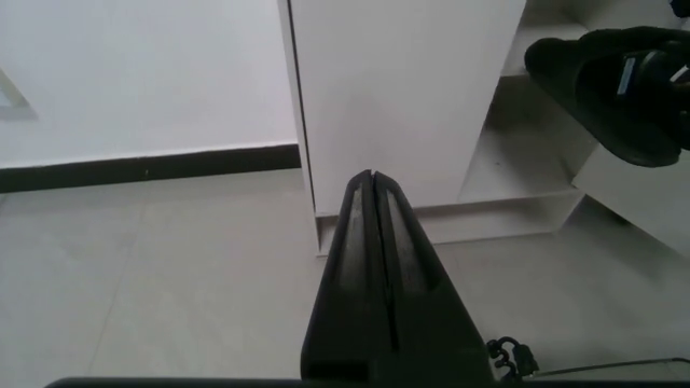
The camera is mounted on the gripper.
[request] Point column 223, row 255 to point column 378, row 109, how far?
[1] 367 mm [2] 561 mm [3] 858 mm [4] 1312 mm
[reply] [1] 367 mm
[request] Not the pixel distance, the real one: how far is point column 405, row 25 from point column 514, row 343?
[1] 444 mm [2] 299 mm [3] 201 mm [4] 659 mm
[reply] [1] 444 mm
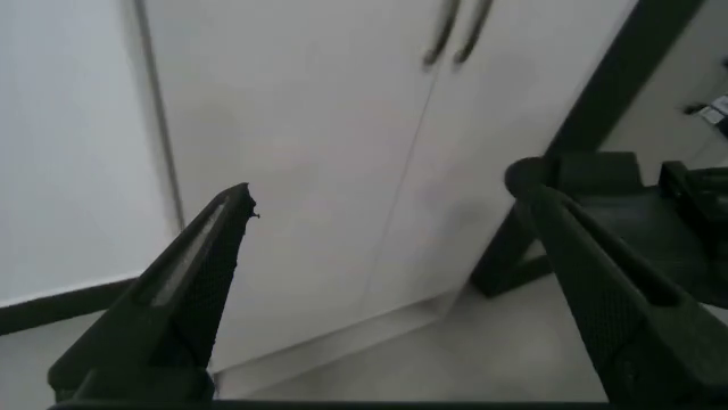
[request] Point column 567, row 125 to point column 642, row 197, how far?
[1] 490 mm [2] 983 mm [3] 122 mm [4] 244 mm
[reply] [4] 244 mm
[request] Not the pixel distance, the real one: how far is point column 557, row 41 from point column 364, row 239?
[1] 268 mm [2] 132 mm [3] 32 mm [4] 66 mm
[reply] [1] 268 mm
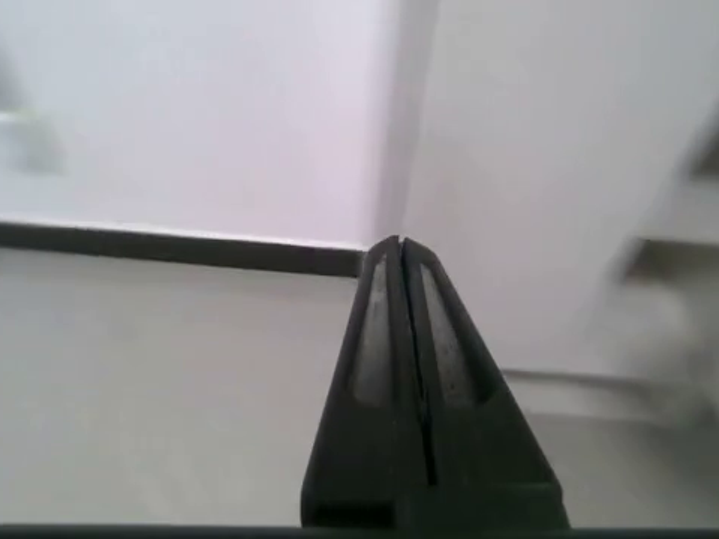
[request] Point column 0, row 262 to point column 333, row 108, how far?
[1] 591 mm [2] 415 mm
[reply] [1] 591 mm
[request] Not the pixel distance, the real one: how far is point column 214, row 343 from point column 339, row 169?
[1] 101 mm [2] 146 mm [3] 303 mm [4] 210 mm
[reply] [3] 303 mm
